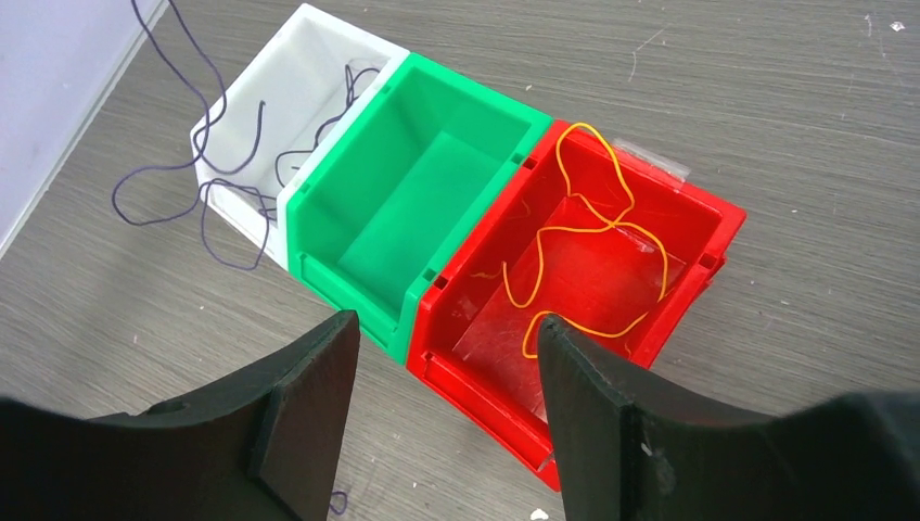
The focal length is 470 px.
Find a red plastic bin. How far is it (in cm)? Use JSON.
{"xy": [602, 277], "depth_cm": 32.4}
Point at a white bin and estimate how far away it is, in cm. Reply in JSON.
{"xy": [292, 78], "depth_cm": 39.7}
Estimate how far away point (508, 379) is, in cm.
31.8
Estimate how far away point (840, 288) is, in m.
0.290
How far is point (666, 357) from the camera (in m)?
0.301
